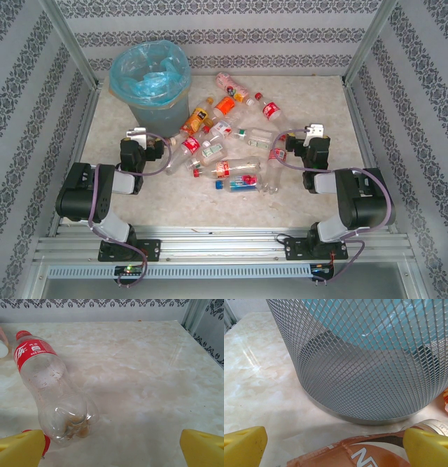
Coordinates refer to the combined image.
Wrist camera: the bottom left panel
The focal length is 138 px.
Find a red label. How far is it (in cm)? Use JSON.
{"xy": [34, 350], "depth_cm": 19.1}
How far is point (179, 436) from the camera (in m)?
0.176
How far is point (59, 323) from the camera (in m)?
0.396
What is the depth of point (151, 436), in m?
0.175
